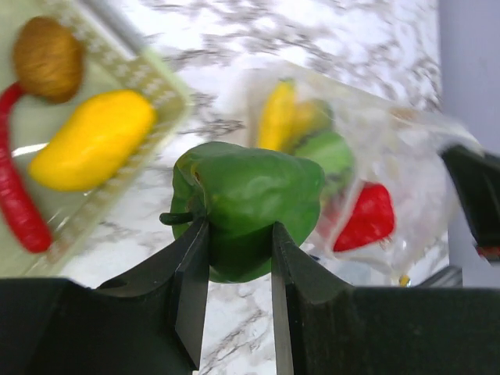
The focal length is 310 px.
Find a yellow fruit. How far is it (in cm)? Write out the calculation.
Position in the image: (106, 128)
Endpoints: (54, 188), (137, 94)
Span in the image = sqrt((137 - 54)^2 + (188 - 94)^2) = 125 px
Physical span: about 11.0 cm
Distance = focal length * physical span / span in the image = 310 * 11.0 / 125 = 27.3 cm
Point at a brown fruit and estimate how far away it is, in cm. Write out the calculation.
Position in the image: (48, 56)
Endpoints: (36, 94), (61, 26)
Span in the image = sqrt((61 - 36)^2 + (94 - 26)^2) = 72 px
Physical span: about 6.1 cm
Distance = focal length * physical span / span in the image = 310 * 6.1 / 72 = 26.3 cm
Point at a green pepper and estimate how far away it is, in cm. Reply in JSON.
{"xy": [247, 189], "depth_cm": 13.2}
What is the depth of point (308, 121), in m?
0.37
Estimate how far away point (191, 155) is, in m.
0.16
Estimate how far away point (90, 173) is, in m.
0.27
